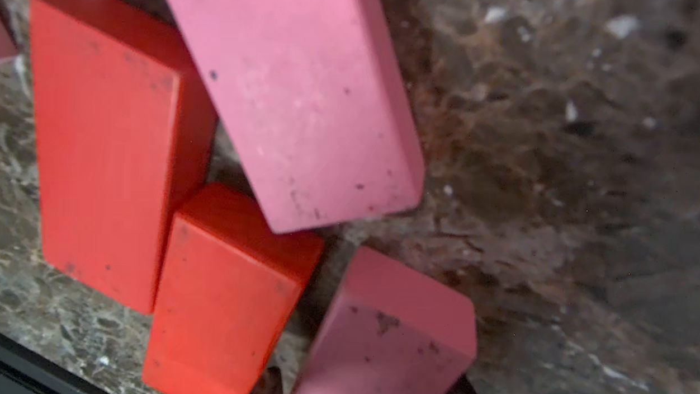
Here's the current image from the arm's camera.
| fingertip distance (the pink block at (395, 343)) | 2.9 centimeters. |
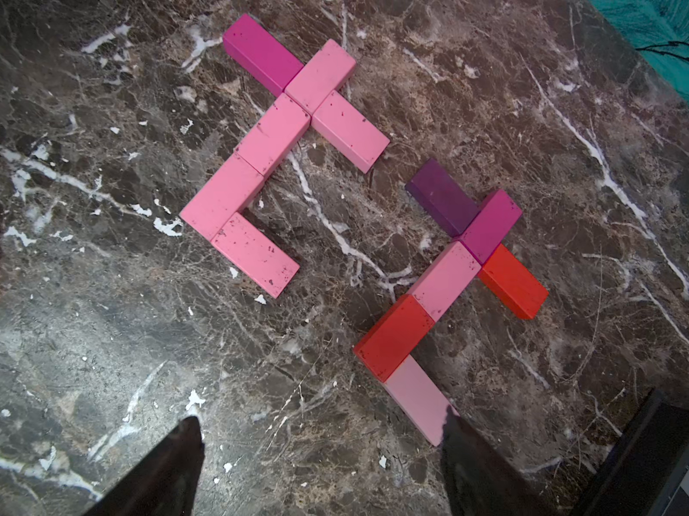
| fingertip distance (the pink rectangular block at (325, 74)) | 24.1 centimeters. |
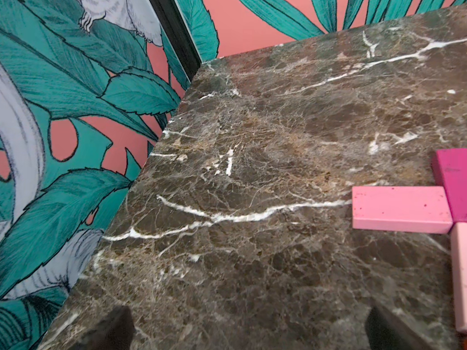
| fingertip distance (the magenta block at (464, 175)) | 18.4 centimeters. |
